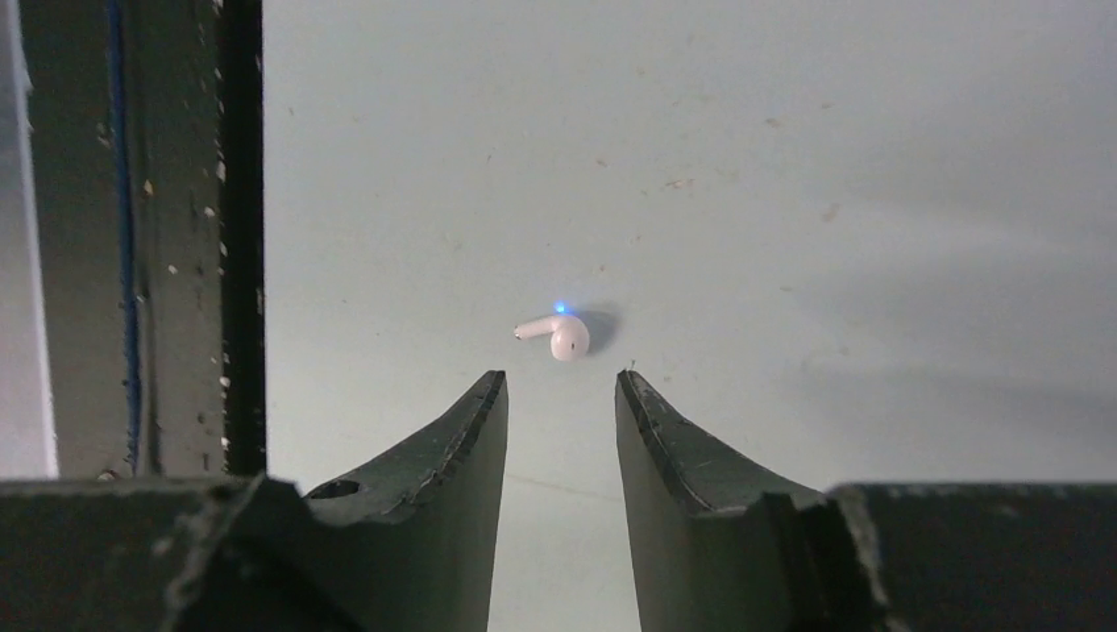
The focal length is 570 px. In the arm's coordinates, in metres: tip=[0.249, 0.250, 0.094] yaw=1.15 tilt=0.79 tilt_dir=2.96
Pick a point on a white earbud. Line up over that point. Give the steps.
White earbud: at (564, 325)
Spot straight below the gripper: (609, 336)
Gap right in the image ≈ -0.018 m
Gap up in the image ≈ 0.004 m
Image right, in the arm's axes = (cos(yaw), sin(yaw)) = (cos(1.15), sin(1.15)) = (0.408, 0.913)
Image up, in the arm's axes = (-sin(yaw), cos(yaw)) = (-0.913, 0.408)
Move = gap right × image right + gap up × image up = -0.018 × (0.408, 0.913) + 0.004 × (-0.913, 0.408) = (-0.011, -0.015) m
Target = tip + move = (0.249, 0.250) + (-0.011, -0.015) = (0.238, 0.235) m
Length of the move = √((-0.011)² + (-0.015)²) = 0.019 m
Already lined up (within 0.02 m)? 0.019 < 0.02, so yes
